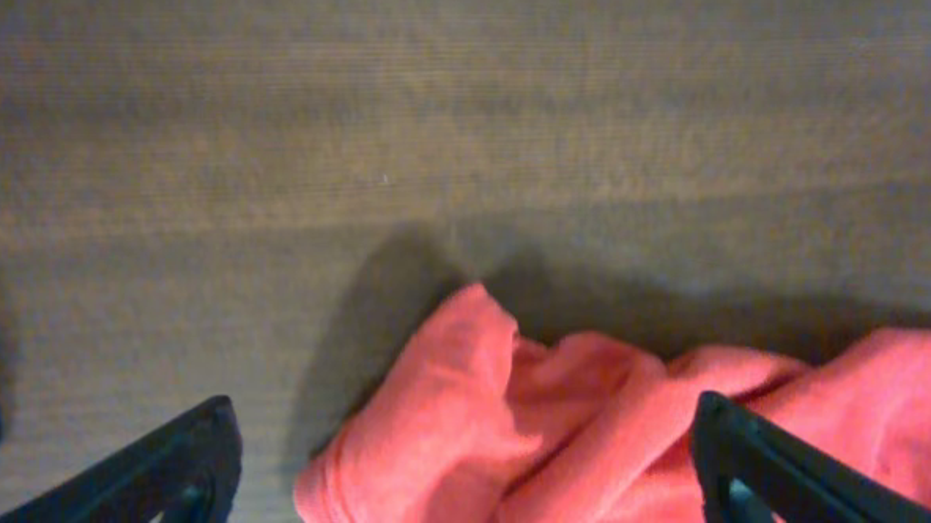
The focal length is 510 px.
Question: How far do the fingertips need to slide left or right to match up with the cloth seen at (519,430) in m? Answer in JSON. Positive means right.
Answer: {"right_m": 0.016}

Question: By how much should the gripper move forward to bring its tips level with the cloth seen at (519,430) in m? Answer in JSON.
Answer: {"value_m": 0.045}

Question: What's the tool-frame vertical offset between the gripper's line and the cloth seen at (519,430) in m? Answer in JSON. Use signs: + is up.
Answer: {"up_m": -0.050}

